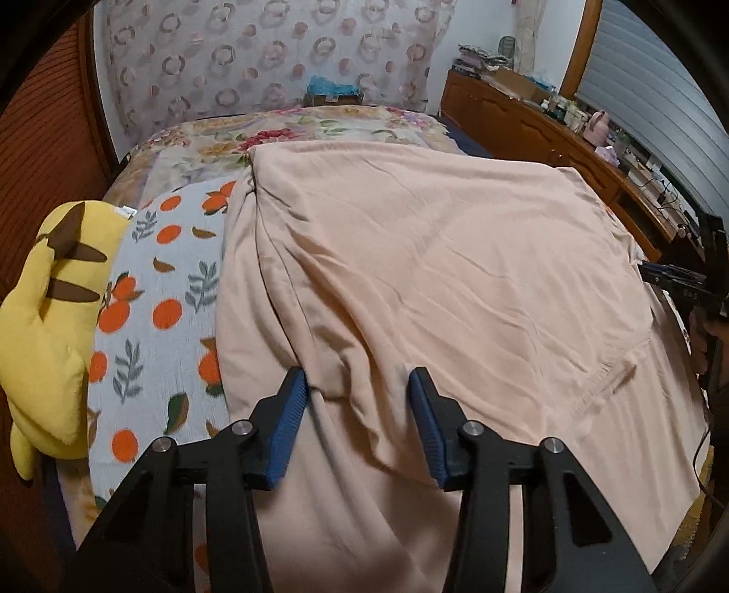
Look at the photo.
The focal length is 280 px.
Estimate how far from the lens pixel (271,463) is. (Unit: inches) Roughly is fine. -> About 3 in
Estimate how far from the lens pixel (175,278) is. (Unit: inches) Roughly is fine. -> About 6 in
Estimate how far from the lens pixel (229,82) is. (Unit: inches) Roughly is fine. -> About 44 in
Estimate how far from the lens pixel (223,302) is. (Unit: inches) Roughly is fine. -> About 6 in
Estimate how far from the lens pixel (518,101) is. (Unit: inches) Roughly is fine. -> About 42 in
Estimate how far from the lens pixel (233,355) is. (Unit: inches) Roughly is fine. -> About 5 in
